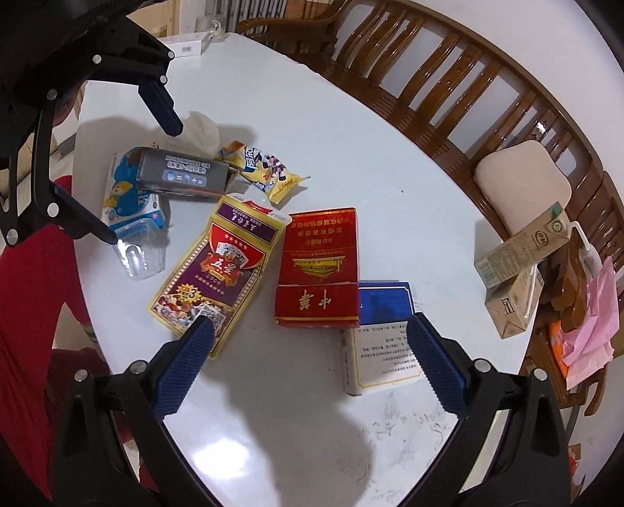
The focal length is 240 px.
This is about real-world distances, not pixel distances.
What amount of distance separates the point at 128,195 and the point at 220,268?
0.116 meters

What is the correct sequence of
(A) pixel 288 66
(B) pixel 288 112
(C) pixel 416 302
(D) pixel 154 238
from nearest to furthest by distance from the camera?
1. (D) pixel 154 238
2. (C) pixel 416 302
3. (B) pixel 288 112
4. (A) pixel 288 66

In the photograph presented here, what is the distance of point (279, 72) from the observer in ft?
1.225

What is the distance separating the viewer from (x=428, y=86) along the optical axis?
0.868 metres

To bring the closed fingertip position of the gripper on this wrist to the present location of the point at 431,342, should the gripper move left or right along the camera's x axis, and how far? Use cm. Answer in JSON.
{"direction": "right", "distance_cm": 4.8}

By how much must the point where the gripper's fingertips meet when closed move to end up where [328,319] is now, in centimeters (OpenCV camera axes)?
(0.9, 0.6, 1.5)

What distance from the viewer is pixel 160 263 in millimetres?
168

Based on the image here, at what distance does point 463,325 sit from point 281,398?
0.190 m

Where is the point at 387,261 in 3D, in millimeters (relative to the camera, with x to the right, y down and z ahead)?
(70, 10, 219)

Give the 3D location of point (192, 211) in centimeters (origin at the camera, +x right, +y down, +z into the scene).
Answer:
(-10.9, -3.6, 19.7)

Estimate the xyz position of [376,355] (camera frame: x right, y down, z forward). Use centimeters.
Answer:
(4.5, 7.5, 15.4)

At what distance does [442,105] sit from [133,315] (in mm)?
1267

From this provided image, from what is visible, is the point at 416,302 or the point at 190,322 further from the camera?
the point at 416,302

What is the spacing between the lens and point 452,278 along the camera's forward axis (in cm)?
22.9

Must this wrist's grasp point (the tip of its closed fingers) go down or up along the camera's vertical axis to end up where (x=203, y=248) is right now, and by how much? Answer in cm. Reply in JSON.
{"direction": "up", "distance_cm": 3.8}

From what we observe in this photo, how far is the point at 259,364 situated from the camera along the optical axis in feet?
0.505

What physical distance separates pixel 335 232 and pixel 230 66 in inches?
17.47

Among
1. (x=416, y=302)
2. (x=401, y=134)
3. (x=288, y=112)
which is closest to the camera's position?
(x=416, y=302)

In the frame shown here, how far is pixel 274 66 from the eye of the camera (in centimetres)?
38.7

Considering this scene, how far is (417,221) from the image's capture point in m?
0.256

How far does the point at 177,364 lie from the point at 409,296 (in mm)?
171

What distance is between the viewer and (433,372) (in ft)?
0.268

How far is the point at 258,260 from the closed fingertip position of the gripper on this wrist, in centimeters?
5.7

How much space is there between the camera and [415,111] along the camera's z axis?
3.096 ft

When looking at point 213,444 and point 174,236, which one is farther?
point 174,236

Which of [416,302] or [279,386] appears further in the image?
[416,302]

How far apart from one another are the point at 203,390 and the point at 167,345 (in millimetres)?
84
